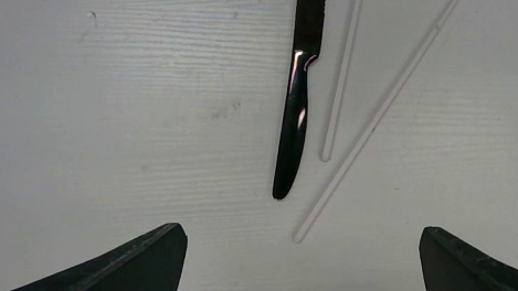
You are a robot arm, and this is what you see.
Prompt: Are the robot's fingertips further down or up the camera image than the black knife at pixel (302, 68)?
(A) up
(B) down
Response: (B) down

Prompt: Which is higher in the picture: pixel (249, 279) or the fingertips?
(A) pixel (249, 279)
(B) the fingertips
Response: (B) the fingertips

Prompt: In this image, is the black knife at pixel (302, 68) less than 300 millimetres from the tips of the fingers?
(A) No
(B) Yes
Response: (B) Yes

